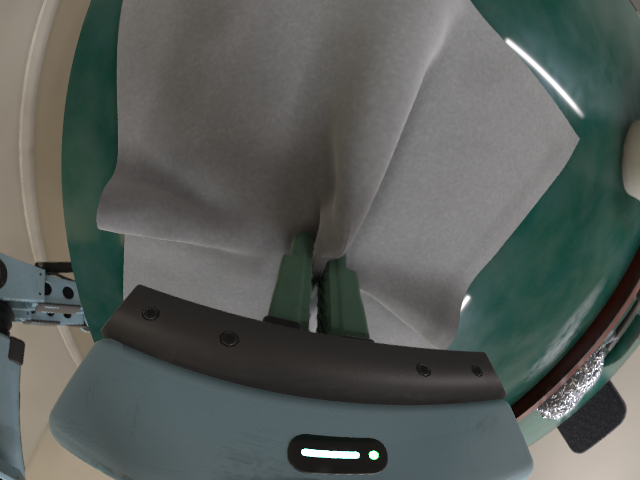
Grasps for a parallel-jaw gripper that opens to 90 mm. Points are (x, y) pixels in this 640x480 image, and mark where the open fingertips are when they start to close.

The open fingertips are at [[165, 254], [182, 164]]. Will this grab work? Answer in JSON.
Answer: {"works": true}

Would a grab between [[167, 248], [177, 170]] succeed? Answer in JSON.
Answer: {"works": true}

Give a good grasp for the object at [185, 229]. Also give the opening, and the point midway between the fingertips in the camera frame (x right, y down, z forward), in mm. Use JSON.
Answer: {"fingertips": [[168, 245], [185, 182]], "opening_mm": 43, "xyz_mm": [-80, -13, 131]}

